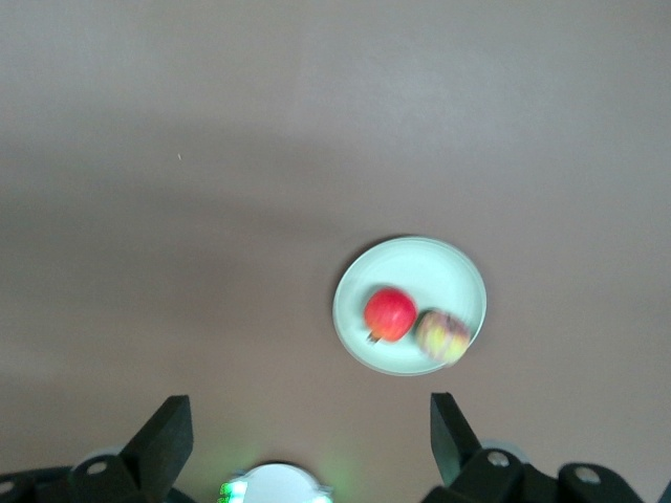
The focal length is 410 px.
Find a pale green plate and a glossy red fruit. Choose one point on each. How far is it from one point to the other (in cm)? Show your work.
Pale green plate: pixel (427, 267), depth ≈ 61.4 cm
Glossy red fruit: pixel (390, 313), depth ≈ 56.4 cm
Gap across the image ≈ 8.8 cm
Depth gap = 61.4 − 56.4 = 5.0 cm
Straight-line distance = √(gap across the image² + depth gap²) = √(8.8² + 5.0²) = 10.1 cm
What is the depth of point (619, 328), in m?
0.632
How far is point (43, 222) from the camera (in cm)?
62.1
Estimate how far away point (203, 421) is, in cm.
72.9
